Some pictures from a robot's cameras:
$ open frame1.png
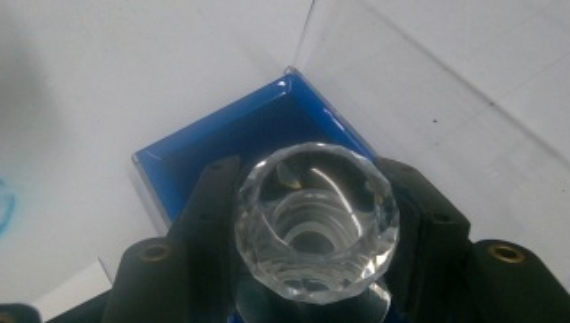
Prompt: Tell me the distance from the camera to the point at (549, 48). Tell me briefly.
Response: Maybe 8.2in.

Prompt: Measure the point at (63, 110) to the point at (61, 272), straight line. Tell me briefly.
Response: Around 3.6in.

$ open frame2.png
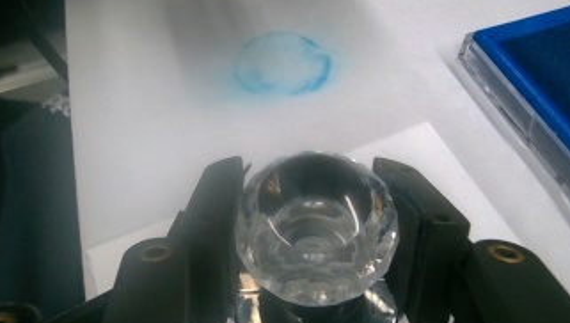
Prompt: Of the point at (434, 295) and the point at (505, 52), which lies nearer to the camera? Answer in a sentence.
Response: The point at (434, 295) is nearer the lens.

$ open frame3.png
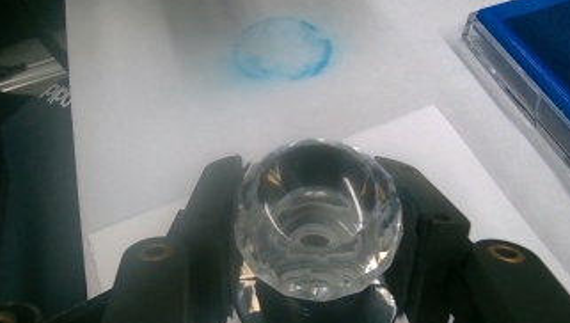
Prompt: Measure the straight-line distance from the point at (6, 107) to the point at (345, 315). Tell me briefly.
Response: Just about 10.3in.

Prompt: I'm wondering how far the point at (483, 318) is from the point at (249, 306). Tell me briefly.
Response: Straight line: 2.0in.

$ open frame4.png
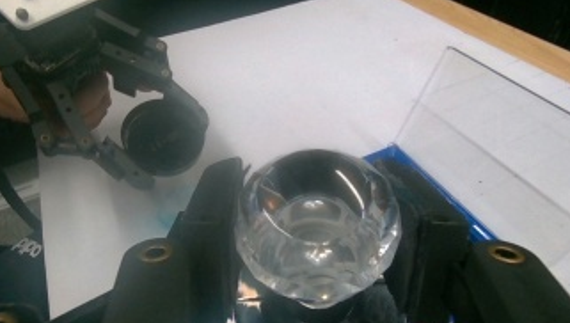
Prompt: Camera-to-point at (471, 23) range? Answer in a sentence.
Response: It's 21.3in away.

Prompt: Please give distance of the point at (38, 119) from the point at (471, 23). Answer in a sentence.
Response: It comes to 21.1in.

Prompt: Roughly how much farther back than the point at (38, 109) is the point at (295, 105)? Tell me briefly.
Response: About 6.2in further away.

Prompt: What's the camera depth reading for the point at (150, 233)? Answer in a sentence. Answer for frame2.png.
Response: I'd estimate 5.9in.

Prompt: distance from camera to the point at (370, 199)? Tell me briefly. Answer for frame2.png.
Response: Depth: 3.2in.

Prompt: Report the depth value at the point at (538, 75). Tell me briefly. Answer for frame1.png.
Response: Roughly 7.9in.

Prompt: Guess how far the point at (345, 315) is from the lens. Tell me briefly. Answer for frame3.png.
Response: Looks like 3.5in.

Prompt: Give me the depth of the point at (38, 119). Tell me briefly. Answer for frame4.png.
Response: About 9.0in.

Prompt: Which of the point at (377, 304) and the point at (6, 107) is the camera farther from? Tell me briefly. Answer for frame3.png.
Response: The point at (6, 107).

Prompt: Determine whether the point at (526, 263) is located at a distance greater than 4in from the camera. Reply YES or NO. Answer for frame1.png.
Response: NO

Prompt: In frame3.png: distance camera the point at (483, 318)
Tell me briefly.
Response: 2.4in, roughly.

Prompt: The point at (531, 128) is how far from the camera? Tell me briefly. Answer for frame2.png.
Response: Close to 6.3in.

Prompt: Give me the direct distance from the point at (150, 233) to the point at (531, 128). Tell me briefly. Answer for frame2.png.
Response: Looks like 6.3in.

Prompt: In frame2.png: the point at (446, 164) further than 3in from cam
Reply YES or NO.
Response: YES

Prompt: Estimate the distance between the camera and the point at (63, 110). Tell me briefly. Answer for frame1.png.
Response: Close to 8.0in.

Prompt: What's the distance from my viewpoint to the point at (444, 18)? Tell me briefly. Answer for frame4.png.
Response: Somewhere near 21.9in.

